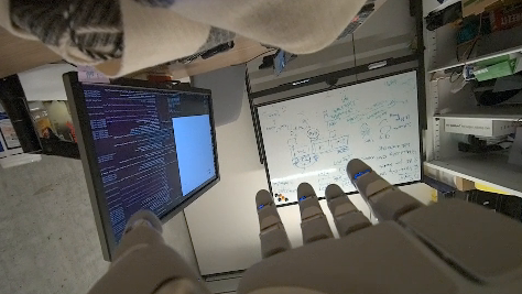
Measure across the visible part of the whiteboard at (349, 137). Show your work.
Actual span ≈ 115.0 cm
Edges: (265, 152), (419, 125)
Apparent span = √((419 − 265)² + (152 − 125)²) = 156 px
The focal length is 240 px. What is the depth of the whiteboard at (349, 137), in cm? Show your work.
Distance = focal length × actual span / apparent span = 240 × 115.0 / 156 = 176.9 cm
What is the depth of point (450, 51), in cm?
169.9
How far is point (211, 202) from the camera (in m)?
2.384
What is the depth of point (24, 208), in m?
1.014
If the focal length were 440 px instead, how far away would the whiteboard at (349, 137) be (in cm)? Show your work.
Distance = focal length × actual span / apparent span = 440 × 115.0 / 156 = 324.4 cm
